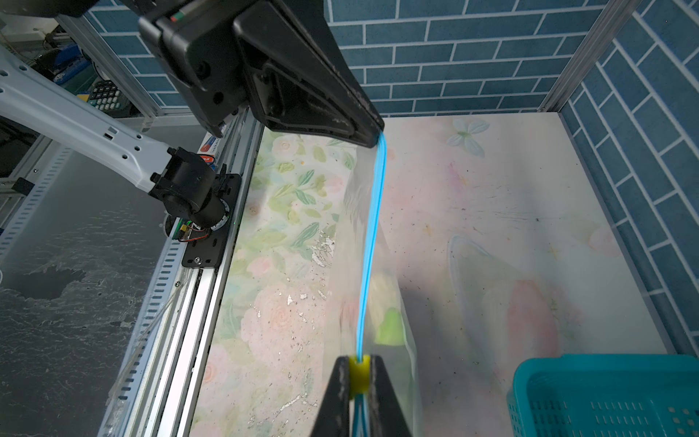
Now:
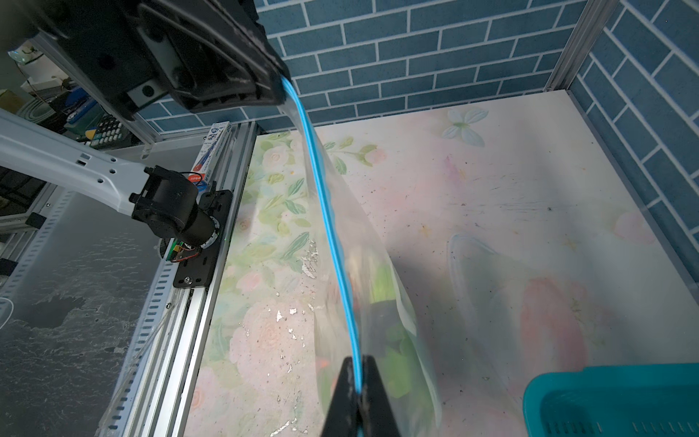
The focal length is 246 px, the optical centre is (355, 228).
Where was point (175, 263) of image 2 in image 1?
[183, 243]
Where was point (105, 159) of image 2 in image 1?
[131, 135]
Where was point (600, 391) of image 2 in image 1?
[572, 374]
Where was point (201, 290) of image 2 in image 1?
[210, 270]
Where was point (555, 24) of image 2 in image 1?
[556, 52]
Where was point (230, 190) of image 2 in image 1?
[239, 174]
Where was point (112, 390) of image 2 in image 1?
[120, 362]
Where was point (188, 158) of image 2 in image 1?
[192, 137]
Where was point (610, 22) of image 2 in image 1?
[602, 58]
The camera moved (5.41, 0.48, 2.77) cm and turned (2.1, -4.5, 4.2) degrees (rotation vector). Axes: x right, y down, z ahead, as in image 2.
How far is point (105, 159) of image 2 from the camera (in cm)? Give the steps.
Same point in image 1: (131, 135)
Lens distortion: small
With the camera's turn undone = (131, 135) rotated by (-2.1, 4.5, -4.2) degrees = (161, 165)
Disparity in x = 161 - 105 = 56 px
Pixels from centre = 161 - 355 = -194 px
Depth = (focal length × move right - pixels from centre × move ahead) / disparity = (246 × 5.41 - (-194) × 2.77) / 56 = (1330.86 - (-537.38)) / 56 = 1868.24 / 56 = 33.4 cm
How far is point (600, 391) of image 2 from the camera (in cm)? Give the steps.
Same point in image 1: (572, 374)
Lens distortion: small, but non-square pixels can throw off triangulation
Depth by eye ≈ 23.3 cm
